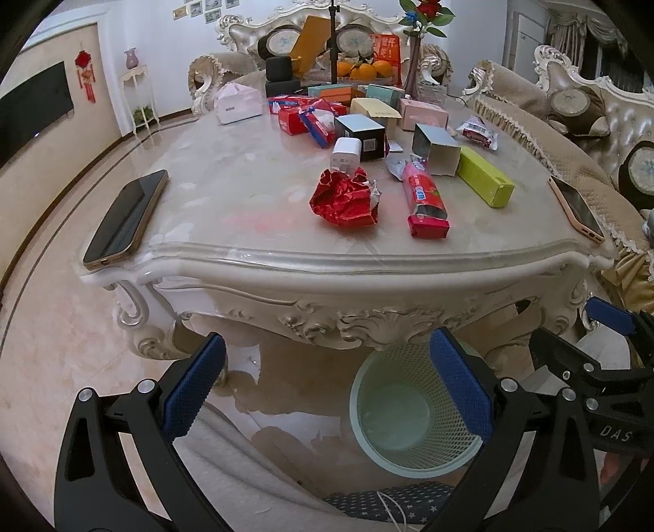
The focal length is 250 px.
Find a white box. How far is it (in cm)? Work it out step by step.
Pixel: (344, 154)
Edges: (331, 152), (360, 158)
Size in pixels = sqrt((360 - 331)^2 + (158 - 152)^2) = 30 px
Real size: about 2.6 cm
Distance = focal length * real size / size in pixels = 250 * 2.6 / 30 = 21.7 cm
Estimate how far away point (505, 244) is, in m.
0.185
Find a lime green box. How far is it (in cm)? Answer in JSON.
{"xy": [483, 181], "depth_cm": 22.0}
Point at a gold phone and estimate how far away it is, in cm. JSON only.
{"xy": [127, 215], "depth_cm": 20.7}
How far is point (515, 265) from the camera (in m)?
0.178
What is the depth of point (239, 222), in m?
0.205
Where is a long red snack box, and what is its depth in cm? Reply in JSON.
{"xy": [424, 200], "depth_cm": 18.3}
